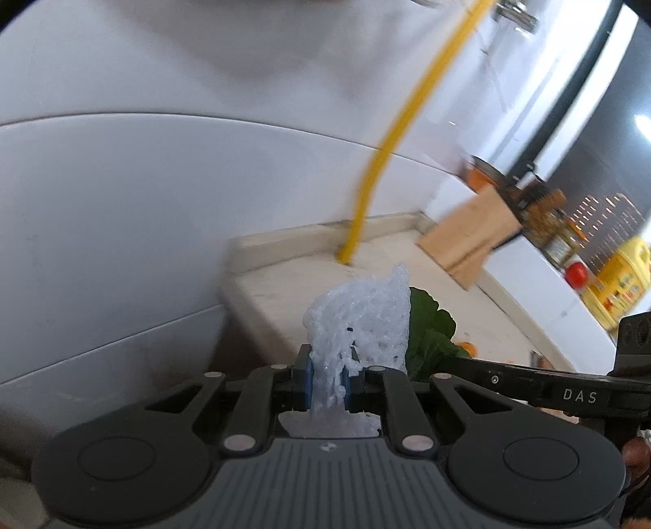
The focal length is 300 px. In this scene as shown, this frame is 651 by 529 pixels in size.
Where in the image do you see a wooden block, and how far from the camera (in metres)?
(468, 240), 0.591 metres

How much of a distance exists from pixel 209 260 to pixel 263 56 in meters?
0.204

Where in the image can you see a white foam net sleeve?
[362, 315]

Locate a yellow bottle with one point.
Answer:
(619, 281)

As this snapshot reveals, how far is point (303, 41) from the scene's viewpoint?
172 millimetres

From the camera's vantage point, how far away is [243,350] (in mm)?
386

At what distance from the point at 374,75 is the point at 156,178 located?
227 mm

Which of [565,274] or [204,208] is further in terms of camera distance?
[565,274]

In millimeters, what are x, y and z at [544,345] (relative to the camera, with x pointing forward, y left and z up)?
(603, -554, -166)

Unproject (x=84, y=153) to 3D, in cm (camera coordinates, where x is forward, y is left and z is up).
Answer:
(12.4, 14.2, 7.5)

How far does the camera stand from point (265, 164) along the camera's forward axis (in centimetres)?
25.5

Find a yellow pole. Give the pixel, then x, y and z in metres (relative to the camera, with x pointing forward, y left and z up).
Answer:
(391, 134), at (0.355, -0.086, 0.188)

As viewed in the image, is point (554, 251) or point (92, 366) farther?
point (554, 251)

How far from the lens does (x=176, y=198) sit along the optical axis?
210mm

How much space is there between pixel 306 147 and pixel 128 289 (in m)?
0.216

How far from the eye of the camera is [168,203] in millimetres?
206

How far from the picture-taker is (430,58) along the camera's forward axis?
277 mm

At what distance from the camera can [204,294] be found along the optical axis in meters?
0.333

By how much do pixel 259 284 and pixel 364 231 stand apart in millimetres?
245

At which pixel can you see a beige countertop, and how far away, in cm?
[468, 309], 56.3 cm

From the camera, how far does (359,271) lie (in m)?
0.465

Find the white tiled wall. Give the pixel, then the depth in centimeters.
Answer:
(122,204), 17.3 centimeters

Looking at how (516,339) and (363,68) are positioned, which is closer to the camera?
(363,68)
